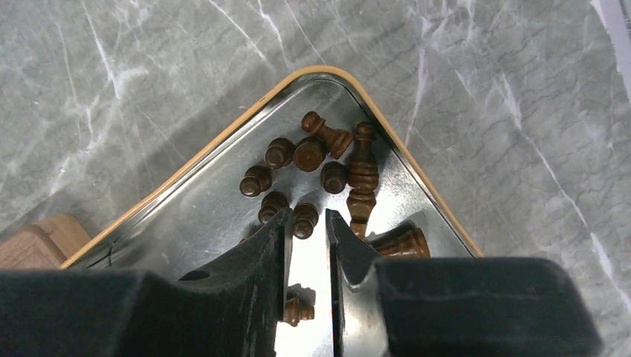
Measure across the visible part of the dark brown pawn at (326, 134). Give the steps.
Physical span ≈ 2.8 cm
Endpoints: (303, 117), (346, 148)
Span in pixels = √((346 - 303)² + (148 - 117)²) = 53 px
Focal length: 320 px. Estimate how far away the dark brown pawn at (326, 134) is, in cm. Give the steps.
Distance = focal length · physical span / span in pixels = 320 · 2.8 / 53 = 16.9 cm
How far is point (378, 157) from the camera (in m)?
0.183
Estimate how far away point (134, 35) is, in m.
0.178
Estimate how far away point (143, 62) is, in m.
0.180
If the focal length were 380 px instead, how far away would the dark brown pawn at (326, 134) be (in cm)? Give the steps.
Distance = focal length · physical span / span in pixels = 380 · 2.8 / 53 = 20.1 cm
